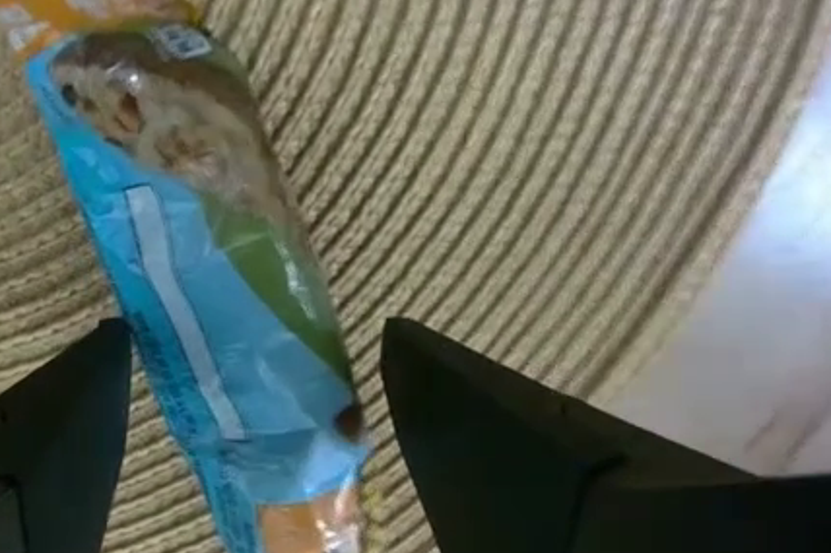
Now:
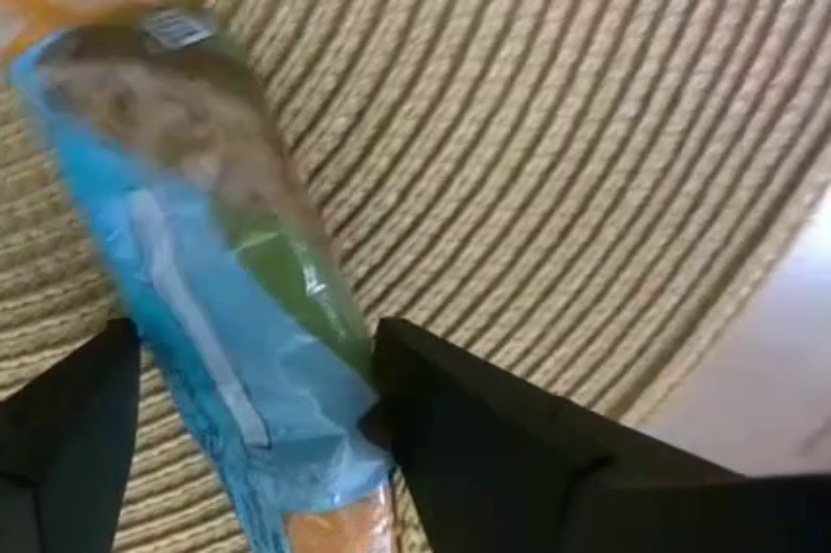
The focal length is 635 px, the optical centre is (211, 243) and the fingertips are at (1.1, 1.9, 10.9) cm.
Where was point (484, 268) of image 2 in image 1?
[447, 263]
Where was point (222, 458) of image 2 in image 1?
[198, 453]
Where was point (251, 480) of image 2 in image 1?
[226, 473]
